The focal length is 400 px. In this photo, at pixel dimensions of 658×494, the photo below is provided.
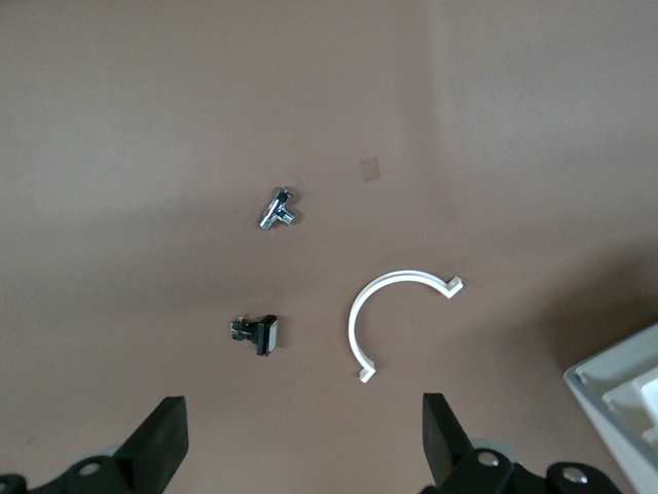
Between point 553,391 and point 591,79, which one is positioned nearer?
point 591,79

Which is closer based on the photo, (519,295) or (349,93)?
(349,93)

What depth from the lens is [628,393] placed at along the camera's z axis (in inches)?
19.09

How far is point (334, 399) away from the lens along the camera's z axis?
0.600 metres

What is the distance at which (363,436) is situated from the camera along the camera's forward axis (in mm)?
612

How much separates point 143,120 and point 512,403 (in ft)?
2.153

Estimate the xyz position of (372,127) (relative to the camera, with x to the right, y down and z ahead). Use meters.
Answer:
(0.052, -0.159, 0.509)

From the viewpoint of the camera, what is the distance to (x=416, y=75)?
494 millimetres

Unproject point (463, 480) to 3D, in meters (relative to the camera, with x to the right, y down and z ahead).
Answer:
(0.032, 0.056, 0.097)

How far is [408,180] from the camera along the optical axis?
52.3 centimetres

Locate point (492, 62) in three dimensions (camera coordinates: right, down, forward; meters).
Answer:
(0.198, -0.233, 0.486)

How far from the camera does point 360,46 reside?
19.24 inches

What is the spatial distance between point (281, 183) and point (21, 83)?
1.183 ft

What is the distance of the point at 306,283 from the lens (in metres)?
0.560

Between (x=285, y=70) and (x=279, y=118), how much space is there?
0.059m

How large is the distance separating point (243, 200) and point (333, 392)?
312mm

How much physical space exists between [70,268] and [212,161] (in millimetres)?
265

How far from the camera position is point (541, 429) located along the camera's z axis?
1.963ft

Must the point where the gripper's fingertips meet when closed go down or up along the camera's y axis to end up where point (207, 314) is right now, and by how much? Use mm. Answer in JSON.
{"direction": "down", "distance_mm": 29}

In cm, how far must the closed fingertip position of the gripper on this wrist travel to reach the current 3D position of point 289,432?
50.6

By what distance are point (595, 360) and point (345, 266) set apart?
14.96 inches

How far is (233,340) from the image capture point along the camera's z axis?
58.5 centimetres

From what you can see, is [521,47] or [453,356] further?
[453,356]

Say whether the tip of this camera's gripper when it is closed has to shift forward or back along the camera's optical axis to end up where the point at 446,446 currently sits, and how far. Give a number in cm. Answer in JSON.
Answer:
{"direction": "back", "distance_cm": 4.8}

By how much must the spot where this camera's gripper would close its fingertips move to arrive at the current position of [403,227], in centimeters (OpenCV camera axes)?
(10.6, -9.4, 37.3)
